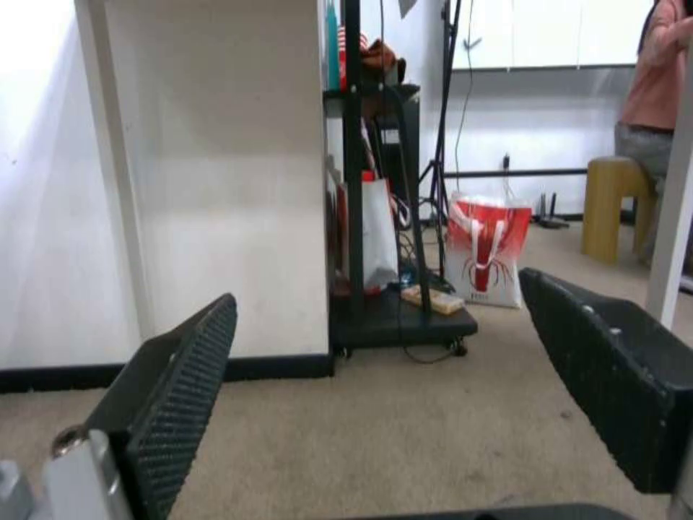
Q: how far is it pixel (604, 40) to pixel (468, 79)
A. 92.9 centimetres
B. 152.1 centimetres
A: A. 92.9 centimetres
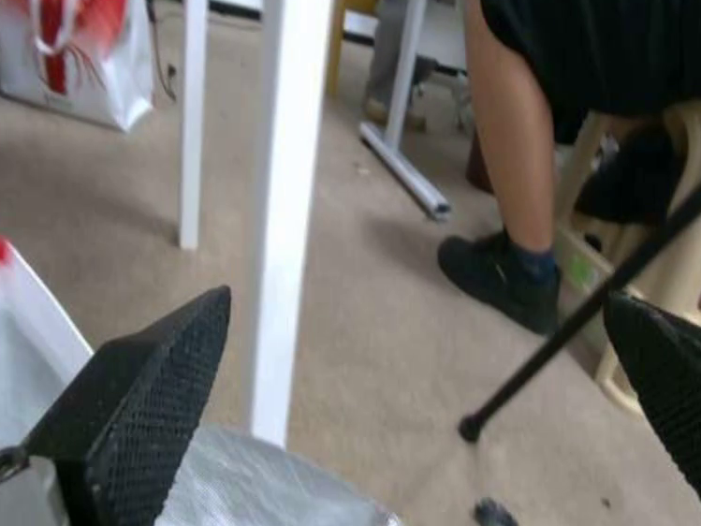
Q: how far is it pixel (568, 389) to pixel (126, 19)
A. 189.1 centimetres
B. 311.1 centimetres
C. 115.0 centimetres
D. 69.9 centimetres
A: C. 115.0 centimetres
